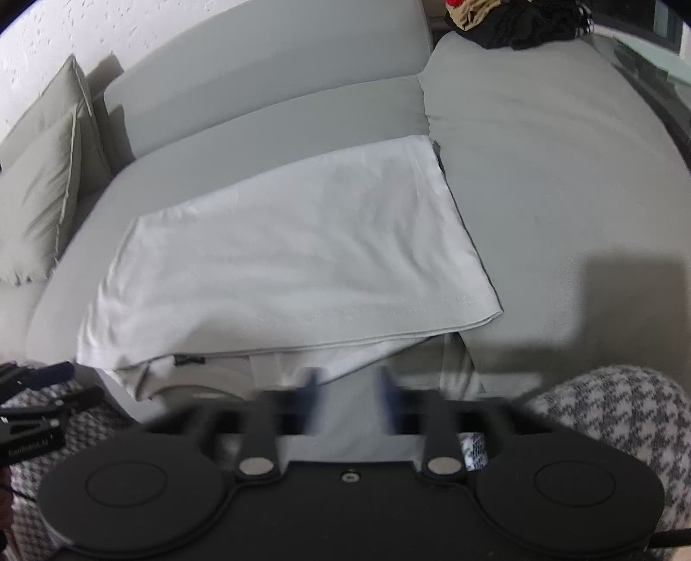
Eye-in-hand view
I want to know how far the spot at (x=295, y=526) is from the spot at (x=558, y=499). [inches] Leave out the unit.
1.8

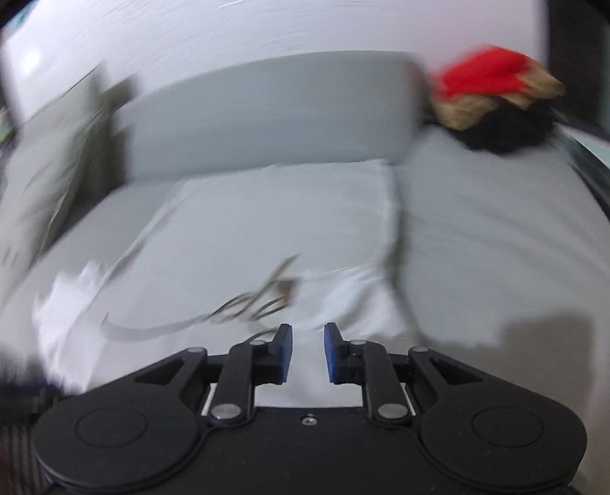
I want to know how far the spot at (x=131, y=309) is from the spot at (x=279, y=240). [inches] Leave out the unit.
8.8

